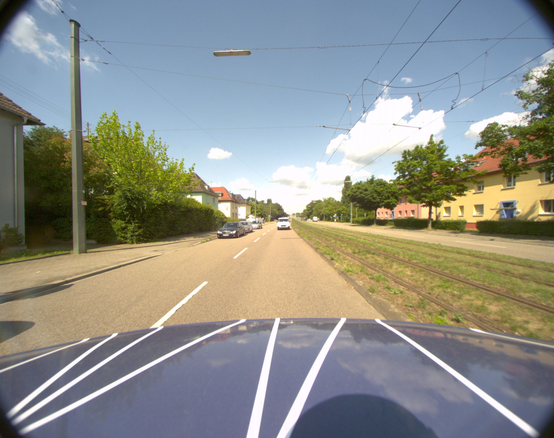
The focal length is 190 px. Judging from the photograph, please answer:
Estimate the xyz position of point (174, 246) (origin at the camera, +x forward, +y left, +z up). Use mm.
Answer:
(13145, 7004, -1686)

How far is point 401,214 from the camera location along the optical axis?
147ft

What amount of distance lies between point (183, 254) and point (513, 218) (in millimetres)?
31138

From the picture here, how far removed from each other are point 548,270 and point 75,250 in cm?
2025

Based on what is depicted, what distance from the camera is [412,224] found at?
99.5ft

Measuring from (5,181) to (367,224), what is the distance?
2088 inches

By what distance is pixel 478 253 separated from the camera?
9.54 metres

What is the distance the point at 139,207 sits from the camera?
12.5 metres

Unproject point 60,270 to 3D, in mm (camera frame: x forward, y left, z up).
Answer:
(6822, 7621, -1708)

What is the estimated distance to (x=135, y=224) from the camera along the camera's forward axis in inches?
515

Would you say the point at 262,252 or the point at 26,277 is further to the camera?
the point at 262,252

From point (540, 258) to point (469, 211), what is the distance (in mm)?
21585

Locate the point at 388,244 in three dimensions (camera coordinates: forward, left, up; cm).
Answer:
(1171, -665, -142)

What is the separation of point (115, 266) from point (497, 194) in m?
34.3

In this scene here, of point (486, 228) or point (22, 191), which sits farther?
point (486, 228)

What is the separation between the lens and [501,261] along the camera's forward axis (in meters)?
6.89

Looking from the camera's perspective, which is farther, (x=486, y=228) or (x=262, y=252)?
(x=486, y=228)

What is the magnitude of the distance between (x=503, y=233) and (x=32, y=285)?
29794 millimetres

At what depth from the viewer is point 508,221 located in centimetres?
1978

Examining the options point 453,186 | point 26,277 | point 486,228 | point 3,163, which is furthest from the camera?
point 453,186

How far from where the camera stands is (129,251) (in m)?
10.9

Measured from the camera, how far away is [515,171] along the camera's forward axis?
13691 millimetres

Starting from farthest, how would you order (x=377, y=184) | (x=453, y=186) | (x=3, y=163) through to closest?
(x=377, y=184), (x=453, y=186), (x=3, y=163)
